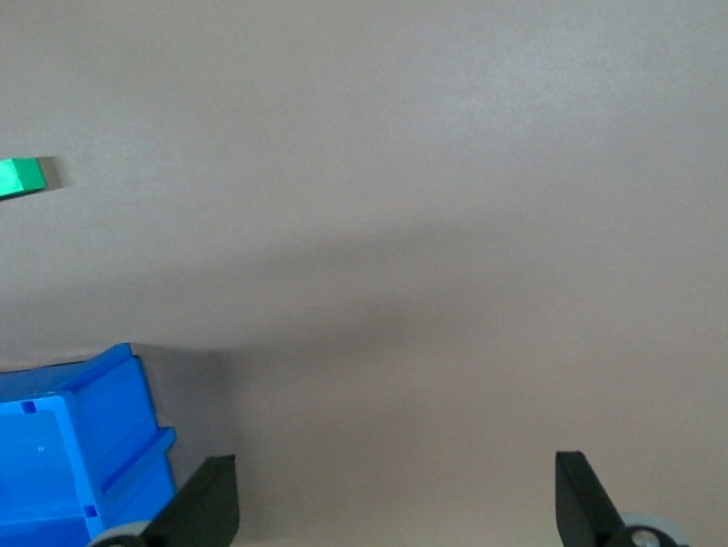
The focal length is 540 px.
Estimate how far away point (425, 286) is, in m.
0.61
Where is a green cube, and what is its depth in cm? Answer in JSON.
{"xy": [14, 176], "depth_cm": 55.5}
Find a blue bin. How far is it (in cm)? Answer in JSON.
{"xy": [76, 467], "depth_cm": 51.6}
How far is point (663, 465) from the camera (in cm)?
64.4
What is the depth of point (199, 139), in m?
0.59
